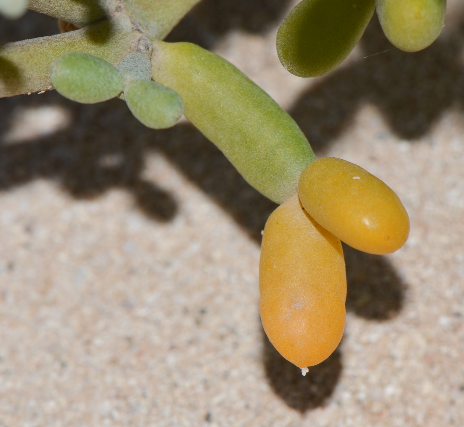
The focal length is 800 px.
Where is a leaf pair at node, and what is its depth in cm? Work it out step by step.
Location: (118, 83)
Edge pixels: (52, 64), (183, 108)
Span in the image = sqrt((183 - 52)^2 + (108 - 64)^2) = 138 px
True span ≈ 1.1 cm
Depth = focal length * true span / span in the image = 800 * 1.1 / 138 = 6.4 cm
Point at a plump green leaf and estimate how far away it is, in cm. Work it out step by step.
Location: (235, 117)
Edge pixels: (160, 42), (296, 186)
Span in the image = sqrt((296 - 160)^2 + (186 - 42)^2) = 198 px
True span ≈ 1.8 cm
Depth = focal length * true span / span in the image = 800 * 1.8 / 198 = 7.3 cm
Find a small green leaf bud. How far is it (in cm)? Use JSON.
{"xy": [154, 103], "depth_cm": 6.6}
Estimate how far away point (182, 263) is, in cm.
10.2
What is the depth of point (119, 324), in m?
0.097
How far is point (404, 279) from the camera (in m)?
0.096
